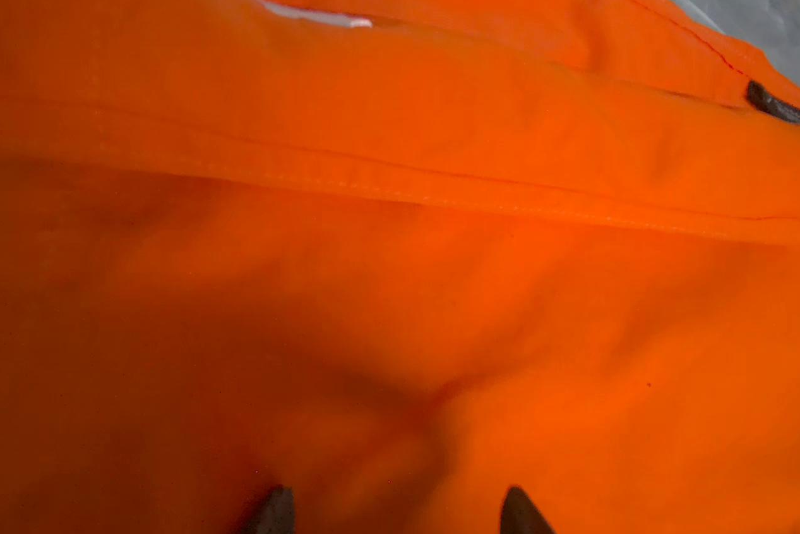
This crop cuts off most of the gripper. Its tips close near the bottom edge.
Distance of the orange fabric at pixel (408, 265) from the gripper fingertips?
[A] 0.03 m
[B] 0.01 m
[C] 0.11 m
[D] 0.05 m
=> D
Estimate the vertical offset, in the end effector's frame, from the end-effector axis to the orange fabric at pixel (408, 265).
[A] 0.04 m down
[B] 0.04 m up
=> B
